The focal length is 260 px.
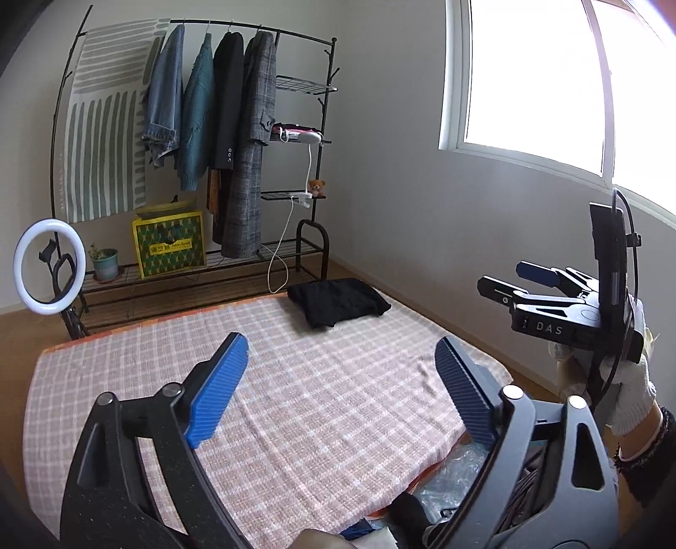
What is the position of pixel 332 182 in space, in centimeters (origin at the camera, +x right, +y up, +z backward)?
(-5.9, 64.1, -188.8)

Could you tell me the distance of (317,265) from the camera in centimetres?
181.6

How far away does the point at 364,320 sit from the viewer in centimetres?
72.5

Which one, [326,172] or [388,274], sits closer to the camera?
[388,274]

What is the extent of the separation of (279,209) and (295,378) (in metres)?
1.389

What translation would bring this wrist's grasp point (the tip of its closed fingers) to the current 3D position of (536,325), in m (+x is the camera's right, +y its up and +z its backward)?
(0.138, -0.006, -0.012)

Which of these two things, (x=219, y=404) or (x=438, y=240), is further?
(x=438, y=240)

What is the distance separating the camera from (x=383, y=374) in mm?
525

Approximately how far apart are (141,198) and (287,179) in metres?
0.981

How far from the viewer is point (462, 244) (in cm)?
115.0

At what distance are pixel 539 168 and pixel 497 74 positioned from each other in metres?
0.575

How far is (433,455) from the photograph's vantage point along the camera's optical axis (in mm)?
338

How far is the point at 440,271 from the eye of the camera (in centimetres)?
127.9

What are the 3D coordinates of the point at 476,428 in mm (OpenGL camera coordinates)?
(48, -57, -71)

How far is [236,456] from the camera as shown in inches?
11.90

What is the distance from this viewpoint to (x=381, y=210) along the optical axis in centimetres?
155.5

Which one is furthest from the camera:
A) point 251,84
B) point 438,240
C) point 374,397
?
point 438,240

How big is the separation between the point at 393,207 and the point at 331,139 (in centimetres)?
79.0

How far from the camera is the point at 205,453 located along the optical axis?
29.1 centimetres

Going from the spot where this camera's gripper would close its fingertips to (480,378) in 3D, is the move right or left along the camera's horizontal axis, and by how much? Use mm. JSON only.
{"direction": "right", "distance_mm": 53}

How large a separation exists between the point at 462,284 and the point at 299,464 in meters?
1.113

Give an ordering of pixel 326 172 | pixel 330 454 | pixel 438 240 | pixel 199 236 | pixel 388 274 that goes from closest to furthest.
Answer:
1. pixel 330 454
2. pixel 199 236
3. pixel 438 240
4. pixel 388 274
5. pixel 326 172

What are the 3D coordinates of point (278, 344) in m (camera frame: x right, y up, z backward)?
(-0.145, -0.180, -0.581)

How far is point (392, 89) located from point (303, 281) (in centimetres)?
131.0

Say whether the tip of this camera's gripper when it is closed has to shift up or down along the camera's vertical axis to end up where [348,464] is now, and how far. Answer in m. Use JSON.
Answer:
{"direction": "down", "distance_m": 0.268}

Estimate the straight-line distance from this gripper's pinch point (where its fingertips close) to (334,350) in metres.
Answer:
0.482

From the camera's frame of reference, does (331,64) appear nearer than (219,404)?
No
